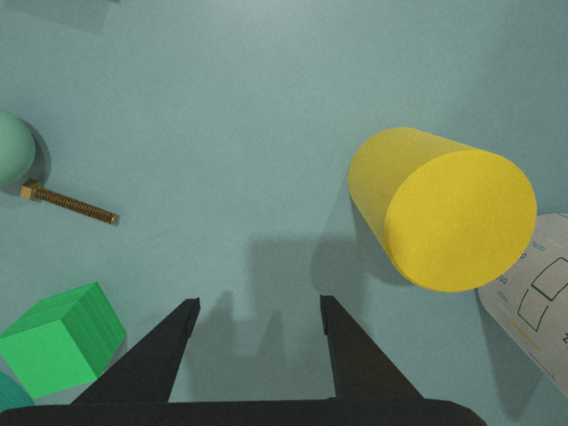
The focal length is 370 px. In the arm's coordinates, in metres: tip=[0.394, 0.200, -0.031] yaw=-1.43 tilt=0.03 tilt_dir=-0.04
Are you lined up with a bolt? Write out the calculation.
Bolt: pixel (55, 198)
Going straight down, the gripper lands at: (267, 230)
Gap right in the picture ≈ -0.098 m
Gap up in the picture ≈ 0.021 m
Picture right, in the arm's axes = (cos(yaw), sin(yaw)) = (cos(-1.43), sin(-1.43)) = (0.140, -0.990)
Picture up, in the arm's axes = (-sin(yaw), cos(yaw)) = (0.990, 0.140)
Move = gap right · picture right + gap up · picture up = -0.098 · (0.140, -0.990) + 0.021 · (0.990, 0.140) = (0.007, 0.100) m
Goal = tip + move = (0.394, 0.200) + (0.007, 0.100) = (0.401, 0.300) m
Distance to move = √(0.007² + 0.100²) = 0.100 m
Lined up (within 0.02 m)? 0.100 ≥ 0.02, so no
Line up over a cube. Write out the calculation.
Cube: pixel (63, 341)
Going straight down, the gripper lands at: (267, 230)
Gap right in the picture ≈ -0.091 m
Gap up in the picture ≈ -0.038 m
Picture right, in the arm's axes = (cos(yaw), sin(yaw)) = (cos(-1.43), sin(-1.43)) = (0.140, -0.990)
Picture up, in the arm's axes = (-sin(yaw), cos(yaw)) = (0.990, 0.140)
Move = gap right · picture right + gap up · picture up = -0.091 · (0.140, -0.990) + (-0.038) · (0.990, 0.140) = (-0.050, 0.085) m
Goal = tip + move = (0.394, 0.200) + (-0.050, 0.085) = (0.344, 0.285) m
Distance to move = √((-0.050)² + 0.085²) = 0.099 m
Lined up before the move (within 0.02 m)? 0.099 ≥ 0.02, so no
